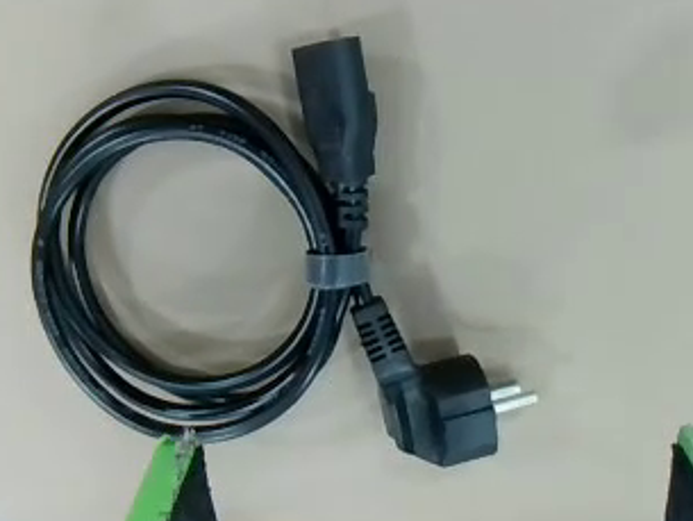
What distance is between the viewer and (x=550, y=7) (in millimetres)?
257

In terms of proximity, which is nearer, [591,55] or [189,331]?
[591,55]

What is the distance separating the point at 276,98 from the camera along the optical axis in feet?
0.914

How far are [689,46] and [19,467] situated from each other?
32.3 centimetres

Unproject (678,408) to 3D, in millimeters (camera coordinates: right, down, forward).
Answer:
(126, 58, 294)

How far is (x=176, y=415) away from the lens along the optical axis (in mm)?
298

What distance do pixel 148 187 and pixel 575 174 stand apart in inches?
5.99

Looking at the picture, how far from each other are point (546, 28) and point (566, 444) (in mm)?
156

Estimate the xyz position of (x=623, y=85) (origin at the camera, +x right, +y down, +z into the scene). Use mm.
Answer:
(92, -59, 261)

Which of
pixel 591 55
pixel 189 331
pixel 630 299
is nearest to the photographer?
pixel 591 55

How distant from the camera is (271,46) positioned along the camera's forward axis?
0.896ft

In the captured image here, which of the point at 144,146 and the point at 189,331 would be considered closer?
the point at 144,146

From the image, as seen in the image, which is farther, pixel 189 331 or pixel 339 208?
pixel 189 331

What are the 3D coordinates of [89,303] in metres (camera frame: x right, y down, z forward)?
(-0.098, 0.017, 0.304)

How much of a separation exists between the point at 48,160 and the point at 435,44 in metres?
0.149

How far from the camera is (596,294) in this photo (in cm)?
28.5

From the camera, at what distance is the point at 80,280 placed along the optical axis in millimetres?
303

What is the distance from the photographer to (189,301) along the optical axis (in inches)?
12.06

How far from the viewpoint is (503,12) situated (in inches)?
10.21

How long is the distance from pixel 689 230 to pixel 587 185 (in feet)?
0.136

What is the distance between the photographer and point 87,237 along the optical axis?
30.5 centimetres

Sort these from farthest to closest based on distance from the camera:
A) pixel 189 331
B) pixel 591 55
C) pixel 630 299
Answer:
pixel 189 331 > pixel 630 299 > pixel 591 55

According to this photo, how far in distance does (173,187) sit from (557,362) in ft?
0.505
